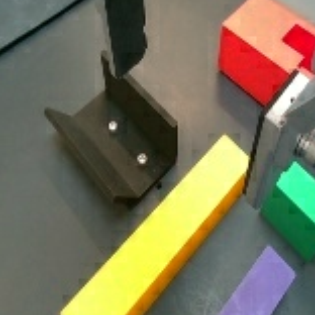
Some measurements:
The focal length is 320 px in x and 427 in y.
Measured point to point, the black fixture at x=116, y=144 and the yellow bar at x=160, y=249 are 12.7 cm apart.
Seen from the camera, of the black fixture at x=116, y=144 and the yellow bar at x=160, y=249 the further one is the black fixture.
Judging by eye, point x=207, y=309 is 27.8 cm from the camera.
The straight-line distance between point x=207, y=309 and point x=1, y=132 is 28.5 cm.
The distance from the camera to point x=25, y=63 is 43.9 cm.
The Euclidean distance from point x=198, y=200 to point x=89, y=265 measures 11.5 cm.
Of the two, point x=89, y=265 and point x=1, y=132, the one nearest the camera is point x=89, y=265.
